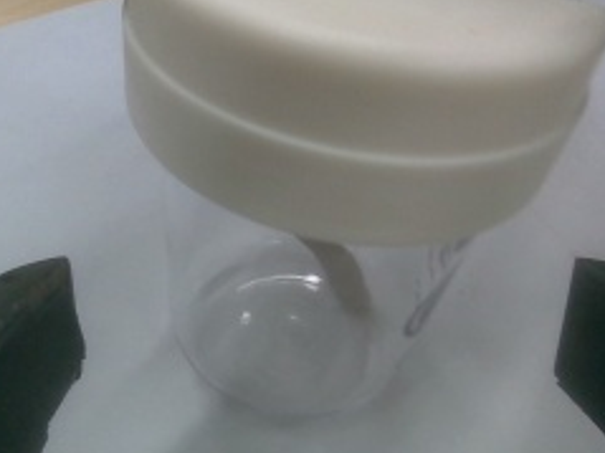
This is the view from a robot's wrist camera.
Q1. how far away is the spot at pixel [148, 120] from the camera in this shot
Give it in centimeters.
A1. 8.7 cm from the camera.

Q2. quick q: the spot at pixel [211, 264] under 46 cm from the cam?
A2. yes

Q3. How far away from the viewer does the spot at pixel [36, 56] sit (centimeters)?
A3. Depth: 26.1 cm.

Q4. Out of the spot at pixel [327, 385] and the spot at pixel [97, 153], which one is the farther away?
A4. The spot at pixel [97, 153] is farther.

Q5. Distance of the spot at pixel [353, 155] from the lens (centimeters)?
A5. 7.5 cm or so.

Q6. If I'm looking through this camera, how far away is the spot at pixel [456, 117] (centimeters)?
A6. Estimated at 7.4 cm.

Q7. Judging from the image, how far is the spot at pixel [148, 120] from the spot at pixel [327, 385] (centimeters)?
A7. Estimated: 10.4 cm.

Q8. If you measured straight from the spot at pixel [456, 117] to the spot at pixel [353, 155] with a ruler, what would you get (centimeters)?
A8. It's about 1.4 cm.

